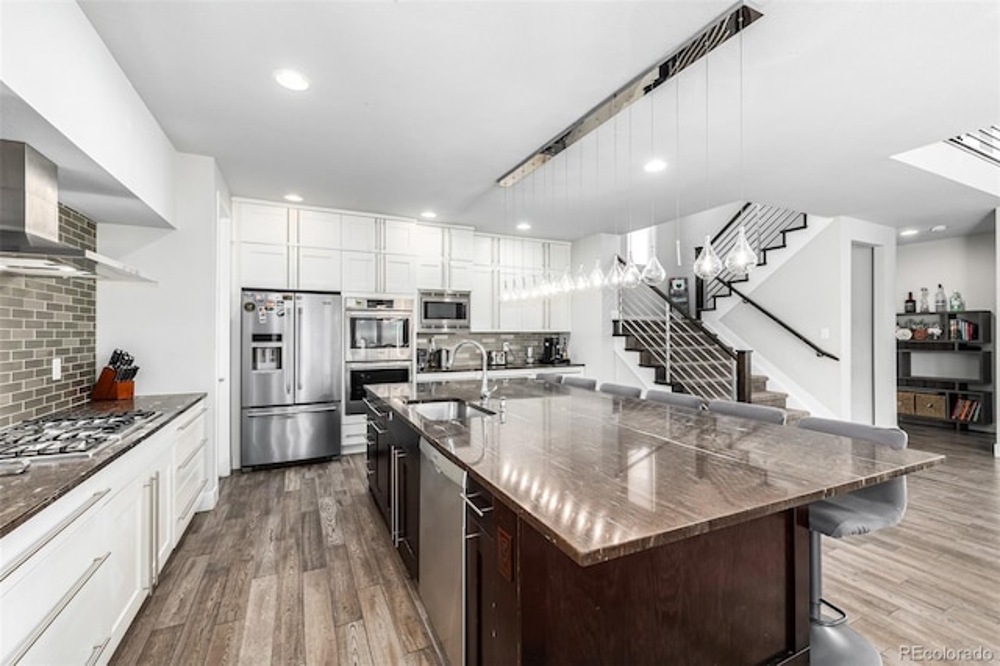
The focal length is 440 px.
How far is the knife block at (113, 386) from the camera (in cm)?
293.0
